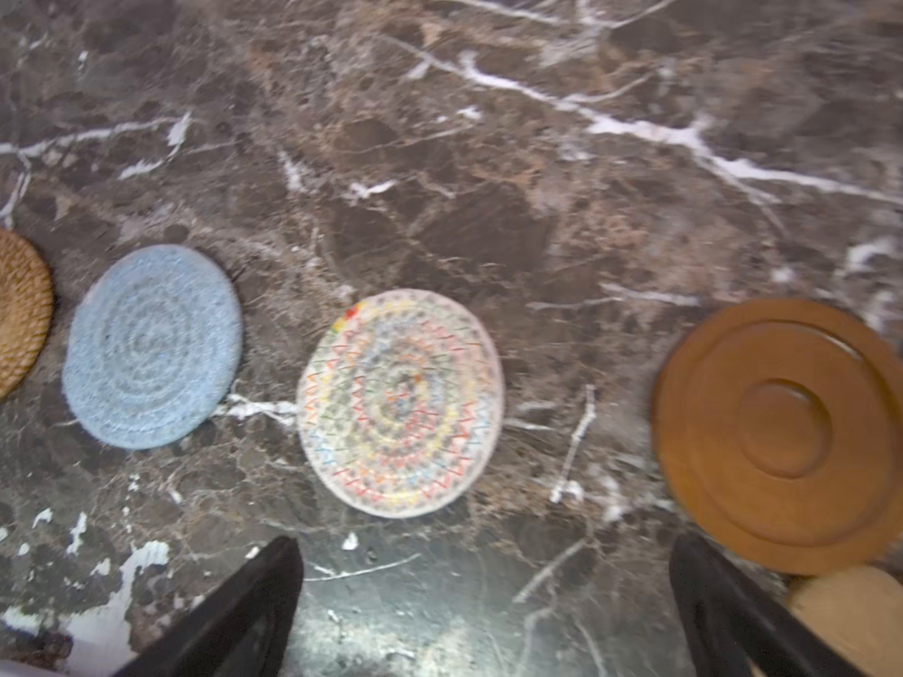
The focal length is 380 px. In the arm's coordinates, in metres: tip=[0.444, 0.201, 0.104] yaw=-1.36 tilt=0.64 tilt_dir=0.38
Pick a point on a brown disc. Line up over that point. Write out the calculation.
Brown disc: at (790, 414)
Where the gripper would land: (504, 482)
Error right in the picture ≈ 0.129 m
Error up in the picture ≈ 0.030 m
Picture right, in the arm's axes = (cos(yaw), sin(yaw)) = (cos(-1.36), sin(-1.36)) = (0.209, -0.978)
Picture up, in the arm's axes = (-sin(yaw), cos(yaw)) = (0.978, 0.209)
Move = error right · picture right + error up · picture up = 0.129 · (0.209, -0.978) + 0.030 · (0.978, 0.209) = (0.056, -0.120) m
New position = tip + move = (0.444, 0.201) + (0.056, -0.120) = (0.500, 0.081) m
Distance to move = √(0.056² + (-0.120)²) = 0.132 m
Lined up already (within 0.02 m)? 0.132 ≥ 0.02, so no
